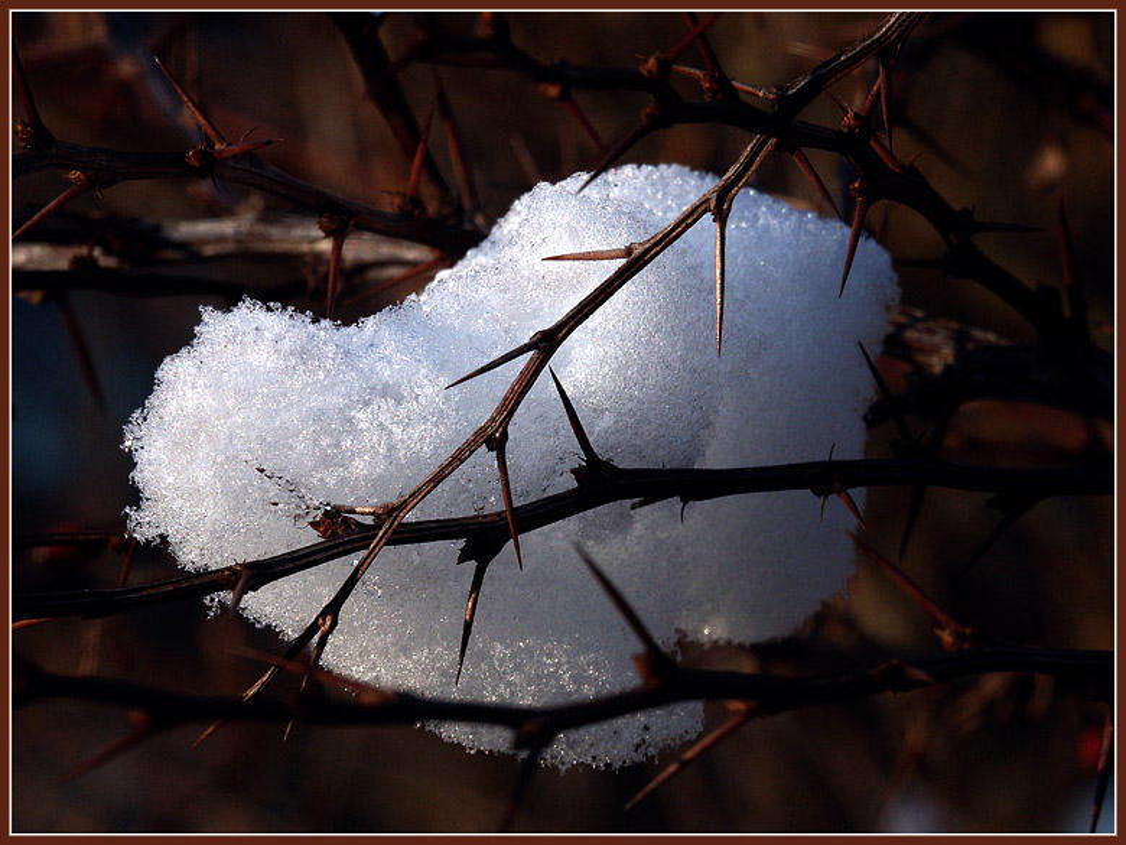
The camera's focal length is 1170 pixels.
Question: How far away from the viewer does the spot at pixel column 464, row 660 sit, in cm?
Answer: 13.4 centimeters

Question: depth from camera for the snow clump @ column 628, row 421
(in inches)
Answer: 5.2 inches

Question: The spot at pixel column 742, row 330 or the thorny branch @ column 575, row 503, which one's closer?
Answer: the thorny branch @ column 575, row 503

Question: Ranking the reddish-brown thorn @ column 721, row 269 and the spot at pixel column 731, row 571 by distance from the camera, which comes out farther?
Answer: the spot at pixel column 731, row 571

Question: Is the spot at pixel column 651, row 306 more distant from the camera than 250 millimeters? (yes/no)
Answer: no

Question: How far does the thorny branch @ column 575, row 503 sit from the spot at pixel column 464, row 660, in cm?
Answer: 3.2 centimeters

